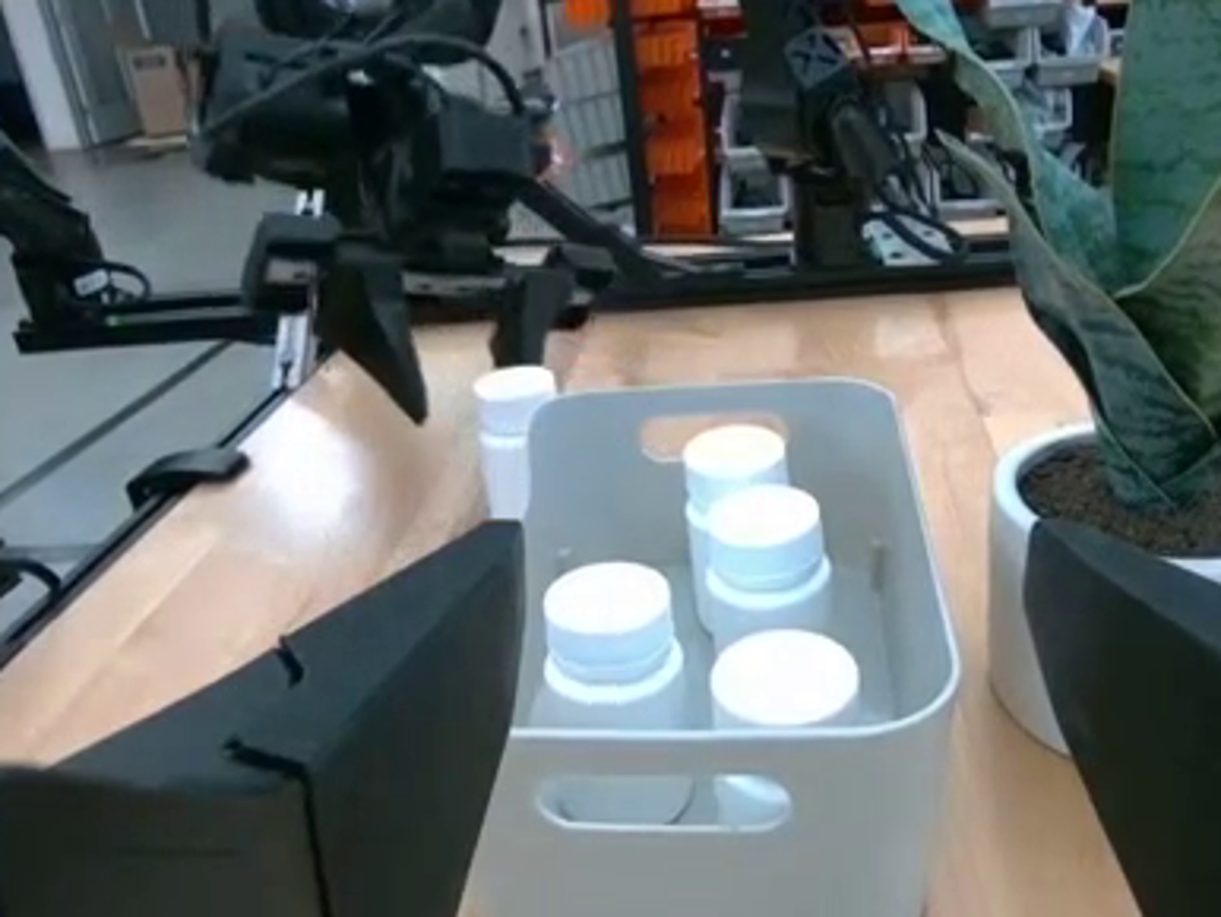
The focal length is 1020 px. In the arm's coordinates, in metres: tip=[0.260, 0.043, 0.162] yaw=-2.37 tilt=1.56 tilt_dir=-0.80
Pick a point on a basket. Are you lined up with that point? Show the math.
Basket: pixel (811, 880)
Going straight down, the gripper lands: below the picture
Offset right in the picture ~ 0.007 m
Offset up in the picture ~ 0.084 m
Picture right, in the arm's axes = (cos(yaw), sin(yaw)) = (cos(-2.37), sin(-2.37)) = (-0.717, -0.697)
Picture up, in the arm's axes = (-sin(yaw), cos(yaw)) = (0.697, -0.717)
Move = offset right * picture right + offset up * picture up = 0.007 * (-0.717, -0.697) + 0.084 * (0.697, -0.717) = (0.054, -0.065) m
Goal = tip + move = (0.260, 0.043) + (0.054, -0.065) = (0.314, -0.022) m
Length of the move = sqrt(0.054**2 + (-0.065)**2) = 0.085 m
Lined up (within 0.02 m)? 0.085 >= 0.02, so no
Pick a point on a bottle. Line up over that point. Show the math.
Bottle: pixel (615, 681)
Going straight down, the gripper lands: below the picture
Offset right in the picture ~ -0.039 m
Offset up in the picture ~ 0.132 m
Picture right, in the arm's axes = (cos(yaw), sin(yaw)) = (cos(-2.37), sin(-2.37)) = (-0.717, -0.697)
Picture up, in the arm's axes = (-sin(yaw), cos(yaw)) = (0.697, -0.717)
Move = offset right * picture right + offset up * picture up = -0.039 * (-0.717, -0.697) + 0.132 * (0.697, -0.717) = (0.120, -0.067) m
Goal = tip + move = (0.260, 0.043) + (0.120, -0.067) = (0.380, -0.024) m
Length of the move = sqrt(0.120**2 + (-0.067)**2) = 0.137 m
Lined up already (within 0.02 m)? 0.137 >= 0.02, so no
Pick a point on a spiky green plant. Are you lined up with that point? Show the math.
Spiky green plant: pixel (1219, 273)
Going straight down, the gripper lands: below the picture
Offset right in the picture ~ 0.113 m
Offset up in the picture ~ 0.130 m
Picture right, in the arm's axes = (cos(yaw), sin(yaw)) = (cos(-2.37), sin(-2.37)) = (-0.717, -0.697)
Picture up, in the arm's axes = (-sin(yaw), cos(yaw)) = (0.697, -0.717)
Move = offset right * picture right + offset up * picture up = 0.113 * (-0.717, -0.697) + 0.130 * (0.697, -0.717) = (0.010, -0.172) m
Goal = tip + move = (0.260, 0.043) + (0.010, -0.172) = (0.270, -0.129) m
Length of the move = sqrt(0.010**2 + (-0.172)**2) = 0.172 m
Lined up (within 0.02 m)? 0.172 >= 0.02, so no
